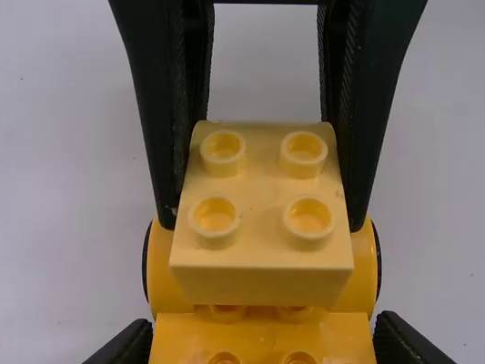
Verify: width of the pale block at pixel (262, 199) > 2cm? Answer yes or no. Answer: yes
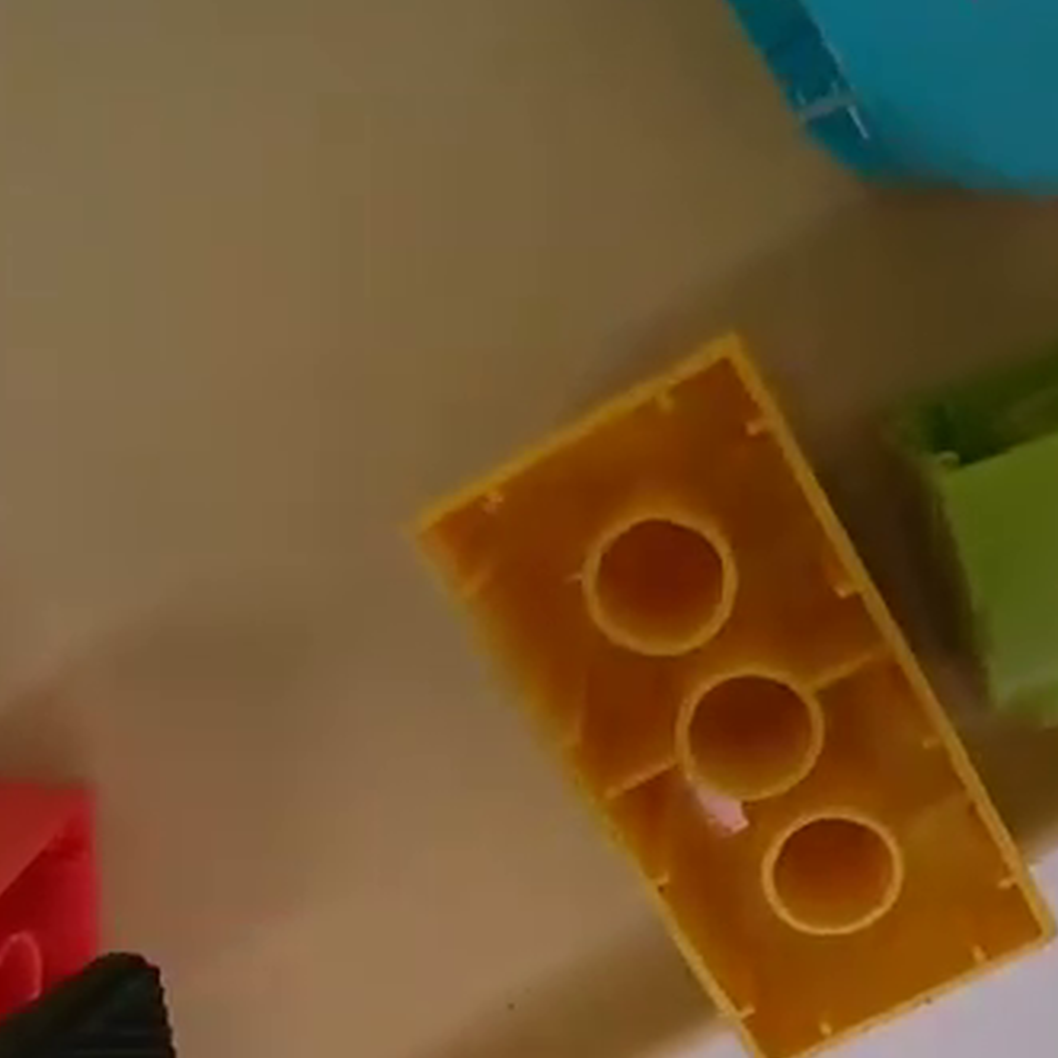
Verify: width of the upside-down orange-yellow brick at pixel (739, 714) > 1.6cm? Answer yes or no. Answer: yes
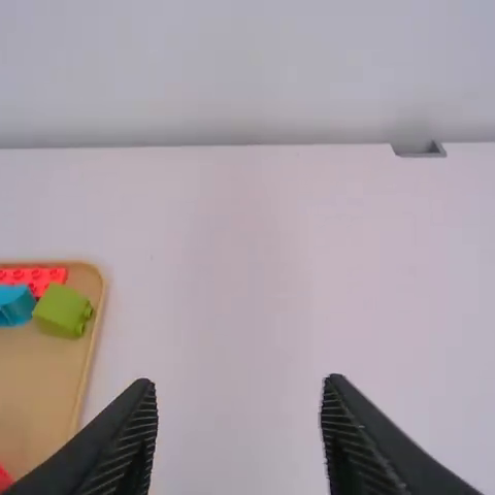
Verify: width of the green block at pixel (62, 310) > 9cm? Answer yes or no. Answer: no
